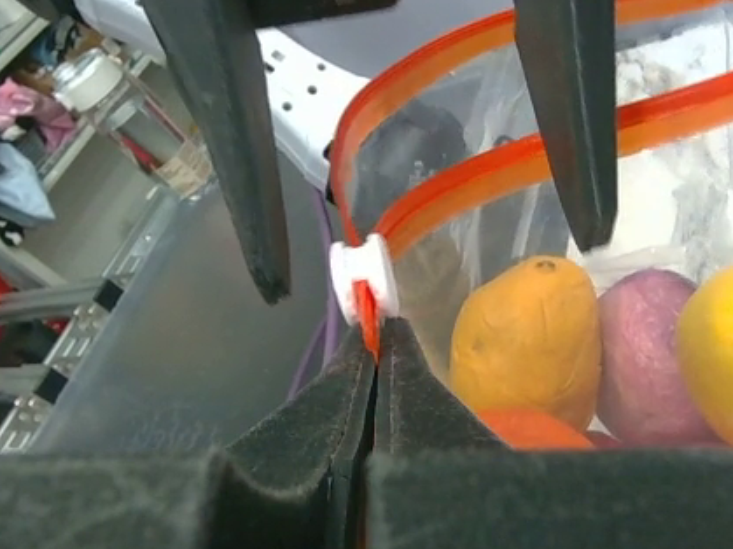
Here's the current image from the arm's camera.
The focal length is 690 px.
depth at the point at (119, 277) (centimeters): 84.1
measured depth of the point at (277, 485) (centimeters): 6.4
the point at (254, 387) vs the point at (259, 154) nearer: point at (259, 154)
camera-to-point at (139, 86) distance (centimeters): 78.3
